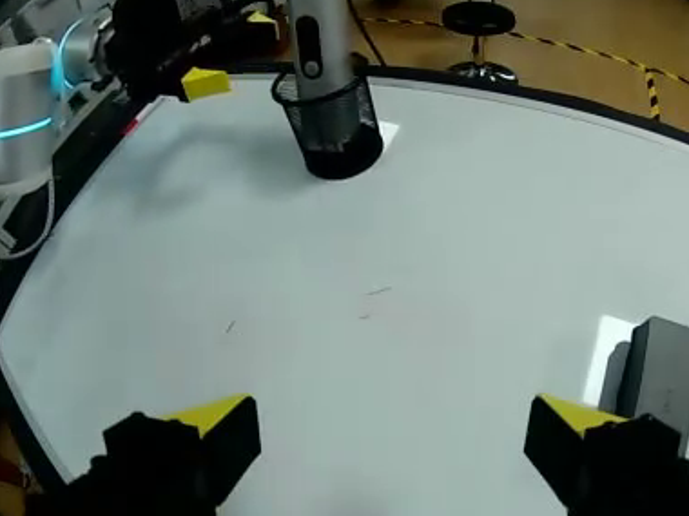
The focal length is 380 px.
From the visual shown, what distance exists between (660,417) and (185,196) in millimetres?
485

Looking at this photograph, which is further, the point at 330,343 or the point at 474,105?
the point at 474,105

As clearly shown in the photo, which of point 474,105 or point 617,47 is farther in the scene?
point 617,47

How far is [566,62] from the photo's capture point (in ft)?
5.177

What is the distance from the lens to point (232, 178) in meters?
0.413

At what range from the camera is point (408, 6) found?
7.544ft

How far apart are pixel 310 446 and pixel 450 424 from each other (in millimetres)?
96

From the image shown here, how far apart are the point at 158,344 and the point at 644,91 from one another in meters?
2.168

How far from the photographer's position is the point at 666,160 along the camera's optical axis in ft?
0.920

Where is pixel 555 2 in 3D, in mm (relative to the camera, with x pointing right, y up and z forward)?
(1475, 1893, 2006)

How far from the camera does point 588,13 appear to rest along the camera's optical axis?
73.55 inches

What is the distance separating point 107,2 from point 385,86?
6.160 feet

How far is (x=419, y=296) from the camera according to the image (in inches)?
11.02

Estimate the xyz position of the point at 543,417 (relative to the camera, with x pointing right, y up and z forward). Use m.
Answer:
(0.053, -0.044, 0.088)

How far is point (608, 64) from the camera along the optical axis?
4.957ft

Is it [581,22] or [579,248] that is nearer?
[579,248]

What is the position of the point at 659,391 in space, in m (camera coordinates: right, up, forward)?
(0.183, -0.080, 0.158)

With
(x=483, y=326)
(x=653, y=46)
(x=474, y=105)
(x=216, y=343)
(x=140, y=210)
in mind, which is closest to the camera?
(x=483, y=326)

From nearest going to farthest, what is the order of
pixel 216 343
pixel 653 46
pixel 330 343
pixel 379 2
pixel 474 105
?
pixel 330 343
pixel 216 343
pixel 474 105
pixel 653 46
pixel 379 2

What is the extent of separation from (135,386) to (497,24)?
1.664m

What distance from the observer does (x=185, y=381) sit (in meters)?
0.292

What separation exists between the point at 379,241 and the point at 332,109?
122 mm

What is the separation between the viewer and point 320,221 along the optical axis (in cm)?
34.3
